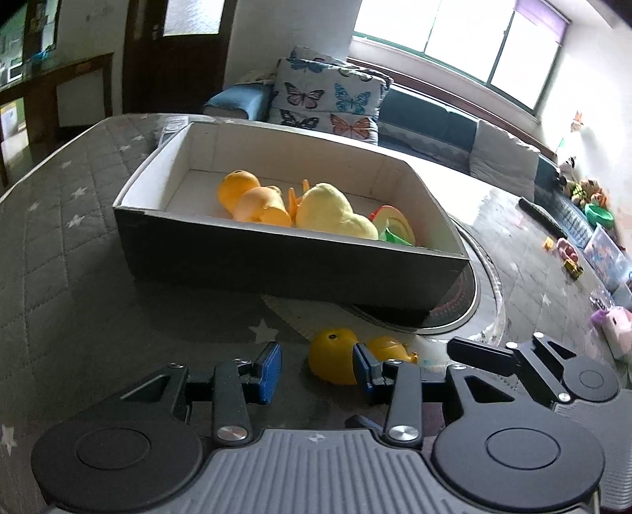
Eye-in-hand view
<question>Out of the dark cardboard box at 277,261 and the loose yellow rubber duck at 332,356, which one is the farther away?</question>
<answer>The dark cardboard box.</answer>
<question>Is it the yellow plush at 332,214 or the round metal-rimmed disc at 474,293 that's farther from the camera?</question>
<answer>The round metal-rimmed disc.</answer>
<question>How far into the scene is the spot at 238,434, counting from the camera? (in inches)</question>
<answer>Approx. 2.5 inches.</answer>
